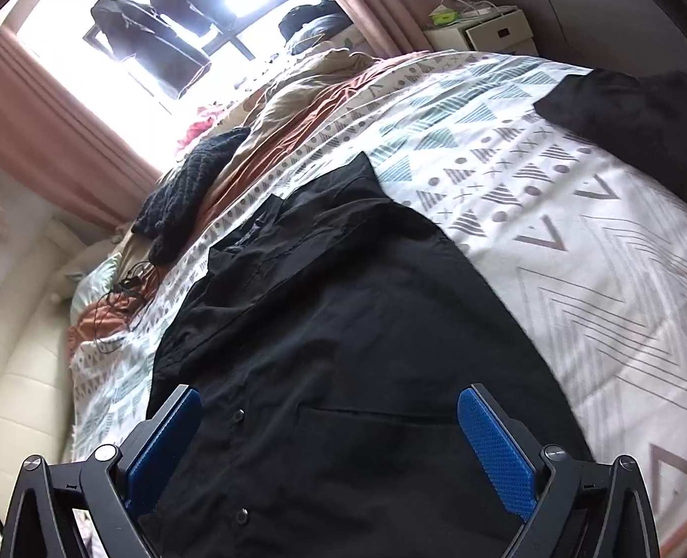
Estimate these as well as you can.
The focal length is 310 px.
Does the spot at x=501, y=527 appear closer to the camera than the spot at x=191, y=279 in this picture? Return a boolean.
true
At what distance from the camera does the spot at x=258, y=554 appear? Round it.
6 in
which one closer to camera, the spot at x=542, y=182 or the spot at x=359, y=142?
the spot at x=542, y=182
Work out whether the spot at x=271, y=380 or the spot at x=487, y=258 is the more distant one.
the spot at x=271, y=380
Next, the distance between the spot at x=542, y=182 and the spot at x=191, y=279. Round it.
28 in
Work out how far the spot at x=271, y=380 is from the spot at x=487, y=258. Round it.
9 in
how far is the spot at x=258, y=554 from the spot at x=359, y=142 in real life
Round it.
24 in
